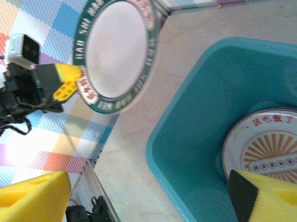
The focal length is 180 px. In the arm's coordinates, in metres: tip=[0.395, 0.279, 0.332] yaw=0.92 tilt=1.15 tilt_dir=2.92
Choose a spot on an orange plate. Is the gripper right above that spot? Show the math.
Orange plate: pixel (269, 148)
Spot straight below the gripper: (283, 202)
Offset right in the picture ≈ 0.011 m, after correcting for the viewing angle (in raw pixels, the point is left of the landing spot)
Offset up in the picture ≈ 0.081 m
Picture right, in the arm's axes = (cos(yaw), sin(yaw)) = (cos(0.92), sin(0.92)) = (0.606, 0.796)
Picture up, in the arm's axes = (-sin(yaw), cos(yaw)) = (-0.796, 0.606)
Move = offset right * picture right + offset up * picture up = 0.011 * (0.606, 0.796) + 0.081 * (-0.796, 0.606) = (-0.058, 0.058) m
Goal = tip + move = (0.395, 0.279) + (-0.058, 0.058) = (0.337, 0.337) m
Distance to move = sqrt((-0.058)^2 + 0.058^2) = 0.082 m
Lined up (within 0.02 m)? 0.082 >= 0.02, so no
